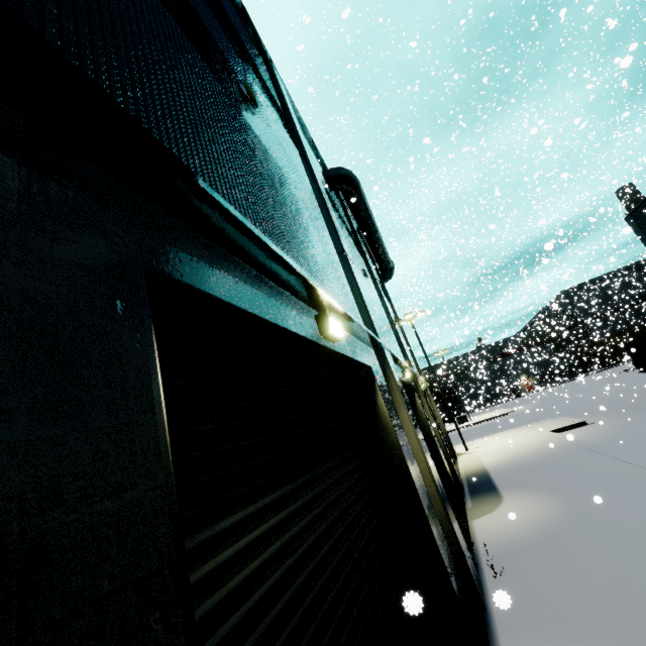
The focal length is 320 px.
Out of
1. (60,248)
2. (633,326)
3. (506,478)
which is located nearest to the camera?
(60,248)

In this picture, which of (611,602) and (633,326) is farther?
(633,326)

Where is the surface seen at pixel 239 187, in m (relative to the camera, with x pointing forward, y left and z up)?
(3.20, 0.83, 1.35)

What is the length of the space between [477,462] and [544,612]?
12937 mm

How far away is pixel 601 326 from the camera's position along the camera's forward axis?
196 ft

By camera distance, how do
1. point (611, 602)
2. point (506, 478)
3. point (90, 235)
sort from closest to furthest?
point (90, 235), point (611, 602), point (506, 478)

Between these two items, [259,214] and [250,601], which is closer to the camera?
[250,601]

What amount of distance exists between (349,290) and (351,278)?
1.24ft

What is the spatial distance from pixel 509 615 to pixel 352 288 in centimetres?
642

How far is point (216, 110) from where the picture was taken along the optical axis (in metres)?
3.52

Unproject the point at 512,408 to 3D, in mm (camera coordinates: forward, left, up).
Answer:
(43812, -25671, -11569)

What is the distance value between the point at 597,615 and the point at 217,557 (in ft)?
20.0

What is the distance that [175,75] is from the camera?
2.82 m

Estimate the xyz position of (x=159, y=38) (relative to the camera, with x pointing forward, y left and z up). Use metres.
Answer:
(2.84, 1.43, 2.49)

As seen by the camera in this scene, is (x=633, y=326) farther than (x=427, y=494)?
Yes

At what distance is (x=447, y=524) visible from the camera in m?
5.91

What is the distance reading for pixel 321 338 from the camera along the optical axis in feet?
12.2

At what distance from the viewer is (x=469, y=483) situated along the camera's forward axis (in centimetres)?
1338

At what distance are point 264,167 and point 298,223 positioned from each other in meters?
0.94

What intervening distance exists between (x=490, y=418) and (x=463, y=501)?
1184 inches

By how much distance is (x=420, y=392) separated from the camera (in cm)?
1409

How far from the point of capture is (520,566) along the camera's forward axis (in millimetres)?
6395

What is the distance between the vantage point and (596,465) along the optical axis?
34.7 feet
